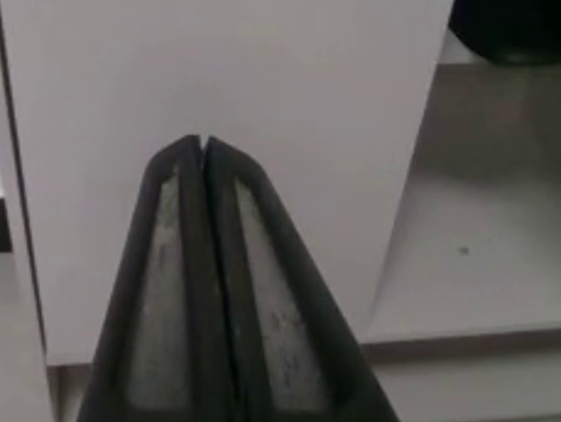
Is the spot at pixel (91, 305) less than 20 centimeters out from the lens? Return a boolean. false
Less than 34 centimeters from the camera: is that where the spot at pixel (395, 177) is? Return a boolean. false
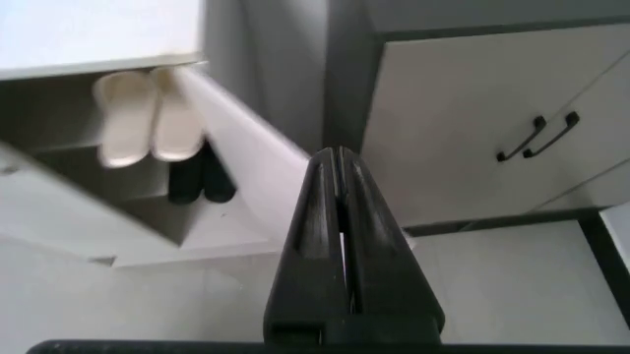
Is the spot at pixel (559, 249) less than 200 centimeters out from the lens? Return a boolean. true
Less than 43 centimeters from the camera: is that where the spot at pixel (485, 287) is? Return a boolean. false
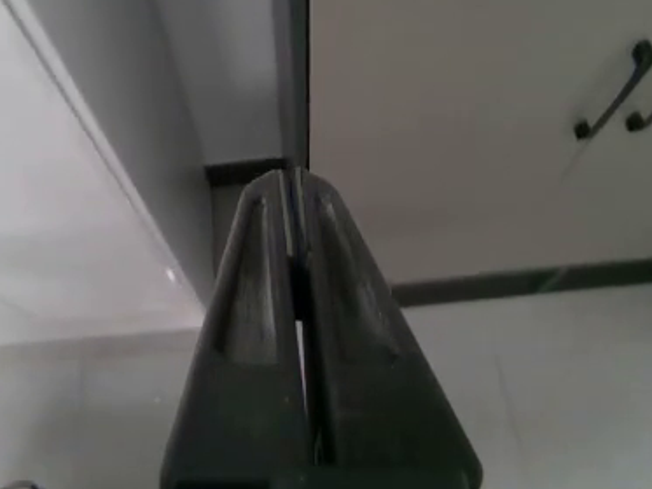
Is the spot at pixel (610, 442) less than 210 centimeters out from the lens? Return a boolean. true
Less than 50 centimeters from the camera: is that where the spot at pixel (575, 388) is? Return a boolean. false
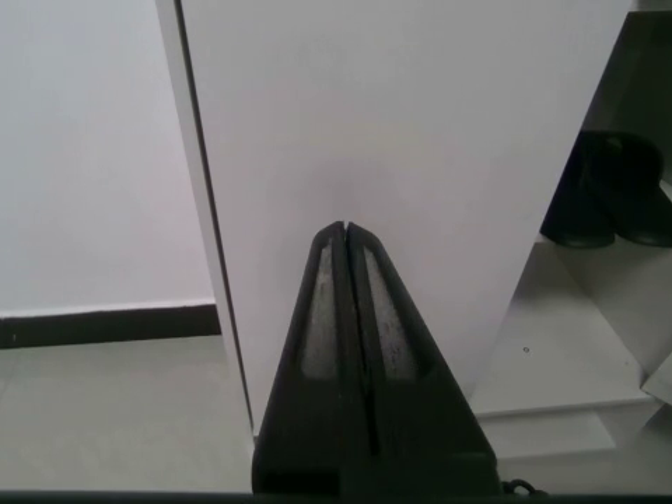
Is the spot at pixel (268, 277) less than 20 centimeters out from the lens? Return a boolean. false
Less than 100 centimeters from the camera: is that where the floor @ (44, 406) is? Return a boolean. true
